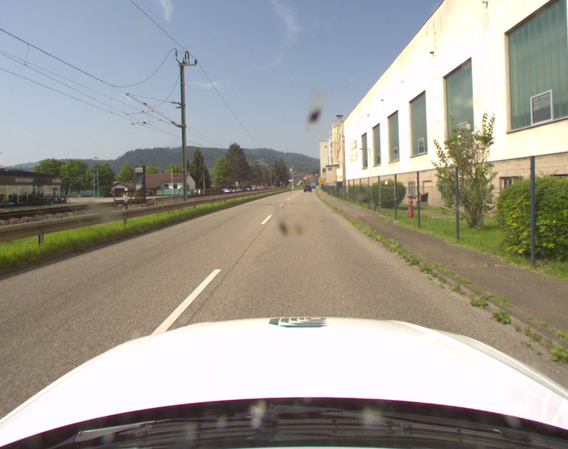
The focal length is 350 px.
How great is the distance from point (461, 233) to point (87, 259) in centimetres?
929

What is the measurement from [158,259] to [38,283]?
2.22m

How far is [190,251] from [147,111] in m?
20.9

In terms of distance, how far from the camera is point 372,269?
654cm

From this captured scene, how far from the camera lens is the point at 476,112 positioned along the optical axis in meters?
15.5

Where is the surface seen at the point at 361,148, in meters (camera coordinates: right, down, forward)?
(9.28, -9.02, 41.15)

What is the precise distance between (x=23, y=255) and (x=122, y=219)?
15.4ft

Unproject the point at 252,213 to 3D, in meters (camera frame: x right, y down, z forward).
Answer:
(-1.78, -0.67, 19.76)

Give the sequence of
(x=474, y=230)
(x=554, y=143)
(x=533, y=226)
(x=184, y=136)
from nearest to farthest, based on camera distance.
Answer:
(x=533, y=226) < (x=474, y=230) < (x=554, y=143) < (x=184, y=136)

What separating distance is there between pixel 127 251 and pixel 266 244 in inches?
134

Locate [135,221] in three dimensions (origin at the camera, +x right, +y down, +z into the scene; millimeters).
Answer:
(-5581, -152, 13361)

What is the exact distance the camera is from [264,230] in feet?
40.9

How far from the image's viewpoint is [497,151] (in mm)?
14182

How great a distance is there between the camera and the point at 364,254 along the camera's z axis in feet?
26.2

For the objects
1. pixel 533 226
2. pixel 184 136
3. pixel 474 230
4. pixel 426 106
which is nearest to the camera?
pixel 533 226

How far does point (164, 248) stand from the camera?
9.06 metres

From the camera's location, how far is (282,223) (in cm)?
1463

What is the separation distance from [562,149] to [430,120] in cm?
1074

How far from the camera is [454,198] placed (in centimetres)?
1045

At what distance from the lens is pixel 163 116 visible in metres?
25.7

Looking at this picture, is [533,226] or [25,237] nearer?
[533,226]

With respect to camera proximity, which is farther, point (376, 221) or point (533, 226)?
point (376, 221)

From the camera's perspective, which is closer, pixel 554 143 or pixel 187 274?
pixel 187 274
